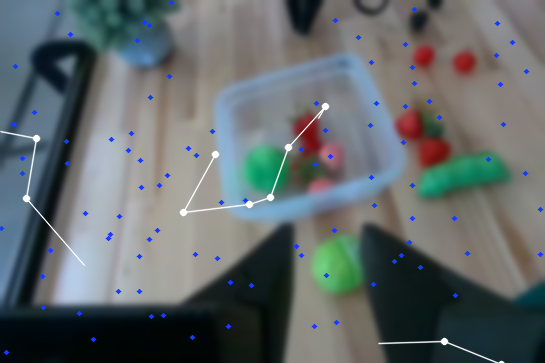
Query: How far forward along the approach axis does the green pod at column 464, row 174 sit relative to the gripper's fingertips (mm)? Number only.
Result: 210
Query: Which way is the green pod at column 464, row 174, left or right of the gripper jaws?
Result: right
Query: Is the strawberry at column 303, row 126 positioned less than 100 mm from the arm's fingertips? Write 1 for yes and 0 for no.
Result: 0
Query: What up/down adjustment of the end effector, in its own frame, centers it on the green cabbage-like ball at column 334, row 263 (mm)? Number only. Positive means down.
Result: 111
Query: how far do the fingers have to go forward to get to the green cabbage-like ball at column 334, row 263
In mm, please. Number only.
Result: 153
